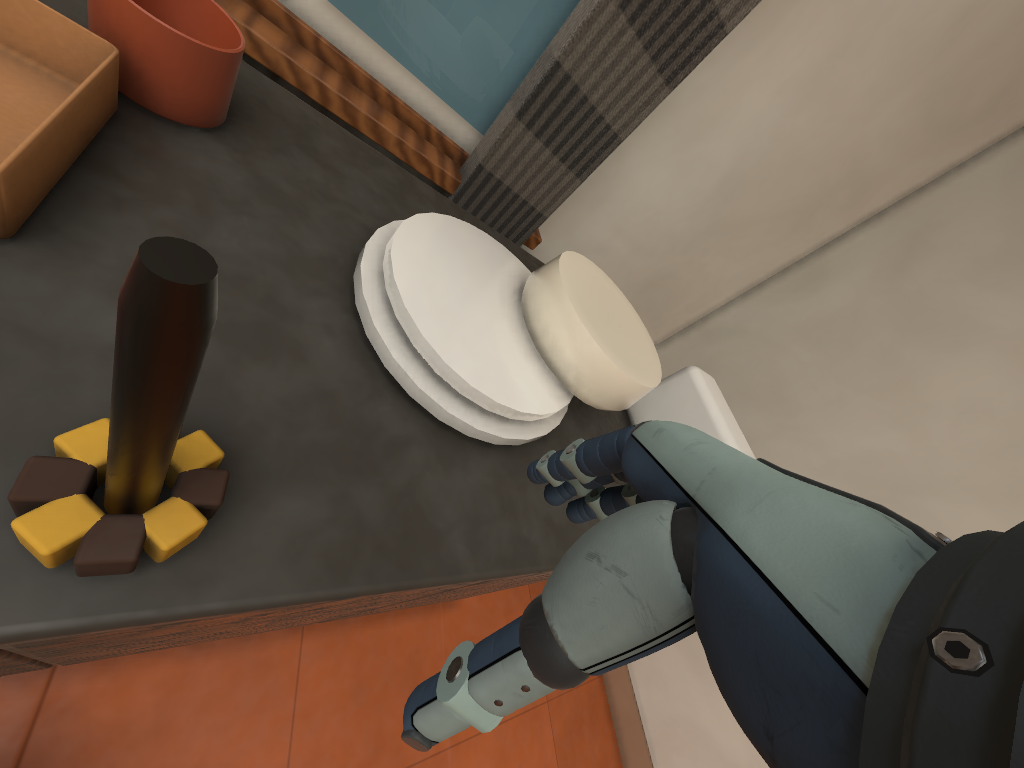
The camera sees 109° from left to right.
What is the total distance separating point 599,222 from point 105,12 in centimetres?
99.5

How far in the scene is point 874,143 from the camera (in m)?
1.008

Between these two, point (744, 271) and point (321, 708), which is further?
point (744, 271)

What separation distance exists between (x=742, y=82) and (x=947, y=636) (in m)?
1.165

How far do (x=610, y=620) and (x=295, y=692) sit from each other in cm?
119.6

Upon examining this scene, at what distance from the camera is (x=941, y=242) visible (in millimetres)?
1101

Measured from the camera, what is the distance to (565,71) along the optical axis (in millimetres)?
655

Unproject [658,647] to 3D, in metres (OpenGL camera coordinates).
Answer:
(0.028, -0.051, -0.070)

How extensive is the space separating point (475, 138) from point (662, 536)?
974 mm

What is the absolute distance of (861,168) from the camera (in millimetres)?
1070

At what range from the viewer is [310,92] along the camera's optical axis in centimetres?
63.8

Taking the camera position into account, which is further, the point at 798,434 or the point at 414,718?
the point at 798,434

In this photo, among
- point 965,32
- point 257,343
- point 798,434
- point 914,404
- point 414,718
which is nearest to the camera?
point 414,718

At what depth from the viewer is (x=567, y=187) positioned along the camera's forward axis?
845 mm

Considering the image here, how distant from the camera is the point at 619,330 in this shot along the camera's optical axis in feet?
2.014

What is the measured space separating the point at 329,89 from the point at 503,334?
1.858 feet

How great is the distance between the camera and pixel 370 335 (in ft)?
1.330

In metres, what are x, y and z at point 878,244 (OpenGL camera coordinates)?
(1.217, 0.463, -1.208)

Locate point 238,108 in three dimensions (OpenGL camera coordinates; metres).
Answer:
(-0.343, 0.346, -0.456)

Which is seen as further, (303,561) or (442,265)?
(442,265)

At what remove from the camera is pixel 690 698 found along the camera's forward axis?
128.5 centimetres

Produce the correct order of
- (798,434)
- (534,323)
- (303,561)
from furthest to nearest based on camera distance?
(798,434)
(534,323)
(303,561)

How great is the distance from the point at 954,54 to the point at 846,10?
1.186 ft
